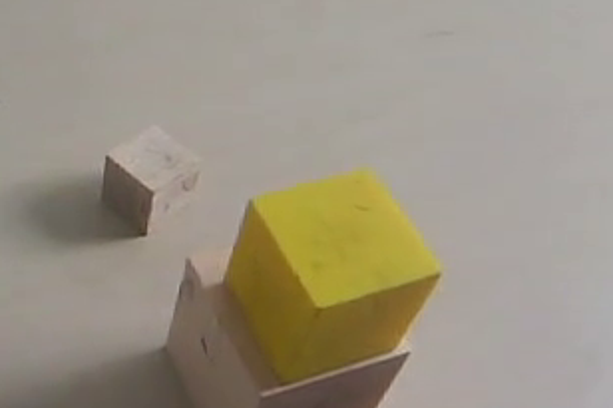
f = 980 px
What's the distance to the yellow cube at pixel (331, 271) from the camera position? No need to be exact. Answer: 39 cm
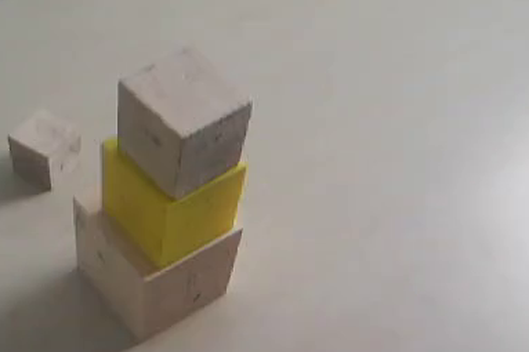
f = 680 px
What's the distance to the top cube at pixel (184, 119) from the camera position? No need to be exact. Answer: 33 cm
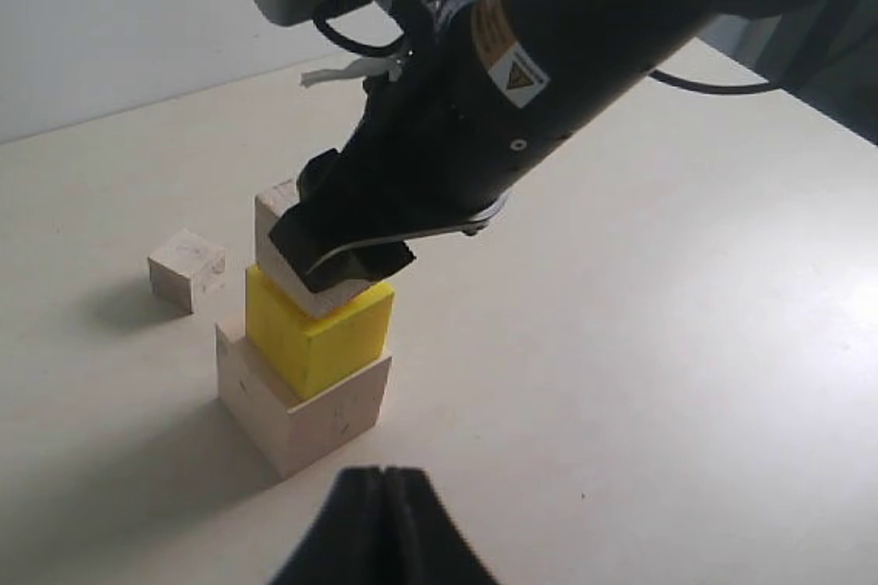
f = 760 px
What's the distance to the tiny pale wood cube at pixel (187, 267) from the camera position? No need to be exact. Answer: 55 cm
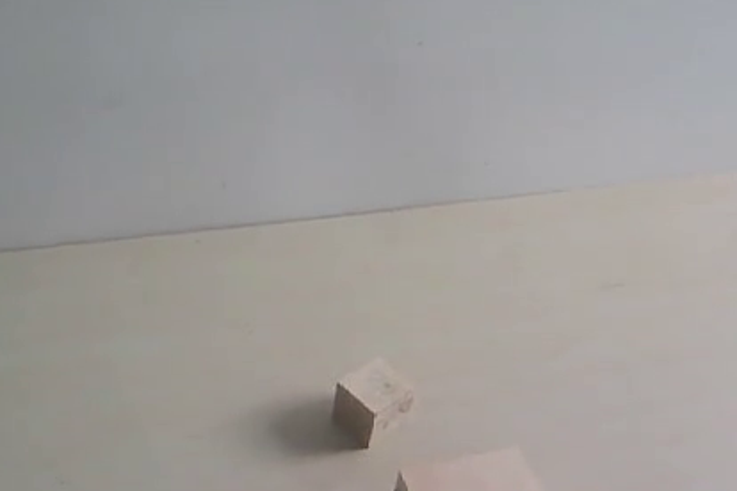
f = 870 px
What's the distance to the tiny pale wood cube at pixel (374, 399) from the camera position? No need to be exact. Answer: 60 cm
